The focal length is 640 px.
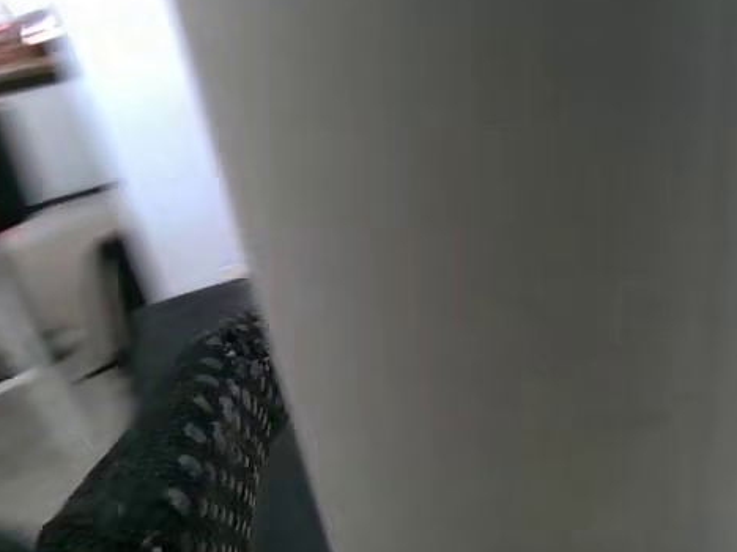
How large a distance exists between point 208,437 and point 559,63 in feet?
0.155

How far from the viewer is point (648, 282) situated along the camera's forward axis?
4.4 cm

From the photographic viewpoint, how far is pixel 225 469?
64 mm

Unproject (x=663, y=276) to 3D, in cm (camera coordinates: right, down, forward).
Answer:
(2.0, 0.0, 4.4)

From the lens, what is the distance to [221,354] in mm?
72

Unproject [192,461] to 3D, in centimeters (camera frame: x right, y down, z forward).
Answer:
(-1.7, 1.8, 6.1)

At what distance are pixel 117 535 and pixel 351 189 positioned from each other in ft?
0.120

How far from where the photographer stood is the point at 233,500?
6.4 centimetres

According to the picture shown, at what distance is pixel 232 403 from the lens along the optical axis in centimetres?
6.9

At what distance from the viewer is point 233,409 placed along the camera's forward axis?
6.9 centimetres

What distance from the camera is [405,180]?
4.3 cm

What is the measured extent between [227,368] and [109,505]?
19 millimetres

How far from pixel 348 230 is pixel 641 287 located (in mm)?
21

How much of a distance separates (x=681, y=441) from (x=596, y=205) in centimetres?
2.2

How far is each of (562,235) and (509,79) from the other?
0.011m

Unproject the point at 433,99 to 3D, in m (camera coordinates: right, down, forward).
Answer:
(0.004, -0.011, 0.040)

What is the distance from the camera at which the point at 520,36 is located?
3.8cm

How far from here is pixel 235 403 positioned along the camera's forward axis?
69 millimetres
